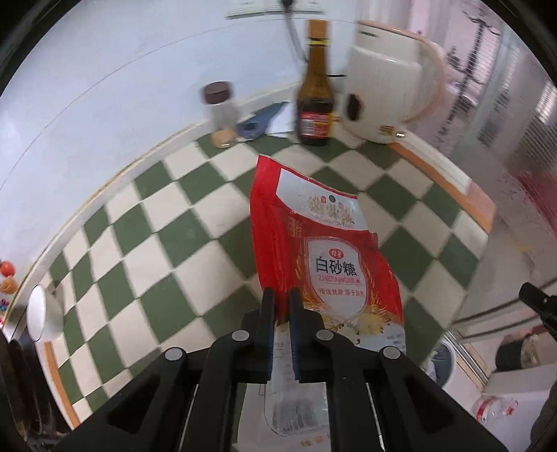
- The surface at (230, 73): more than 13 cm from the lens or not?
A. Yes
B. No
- A
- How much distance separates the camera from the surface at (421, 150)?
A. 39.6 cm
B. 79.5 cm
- A
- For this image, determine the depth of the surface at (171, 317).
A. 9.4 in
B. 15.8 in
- A
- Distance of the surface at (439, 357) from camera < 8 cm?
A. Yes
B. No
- B
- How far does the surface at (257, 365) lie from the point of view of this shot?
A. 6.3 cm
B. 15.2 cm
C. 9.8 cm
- A
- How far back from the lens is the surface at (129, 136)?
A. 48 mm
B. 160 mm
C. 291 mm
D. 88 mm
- C
